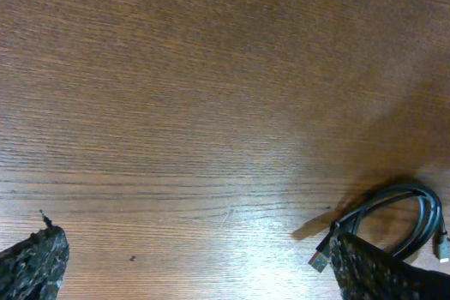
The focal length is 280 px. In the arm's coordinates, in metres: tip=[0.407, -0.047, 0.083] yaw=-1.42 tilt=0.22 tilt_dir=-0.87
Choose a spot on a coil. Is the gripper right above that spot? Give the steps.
Coil: at (402, 216)
Going straight down, the gripper lands at: (178, 151)
Gap right in the picture ~ 0.196 m
Gap up in the picture ~ -0.075 m
Picture right, in the arm's axes = (cos(yaw), sin(yaw)) = (cos(-1.42), sin(-1.42)) = (0.150, -0.989)
Picture up, in the arm's axes = (-sin(yaw), cos(yaw)) = (0.989, 0.150)
Move = gap right * picture right + gap up * picture up = 0.196 * (0.150, -0.989) + (-0.075) * (0.989, 0.150) = (-0.045, -0.205) m
New position = tip + move = (0.407, -0.047) + (-0.045, -0.205) = (0.362, -0.252) m
Length of the move = sqrt((-0.045)**2 + (-0.205)**2) = 0.210 m
Lined up (within 0.02 m)? 0.210 >= 0.02, so no
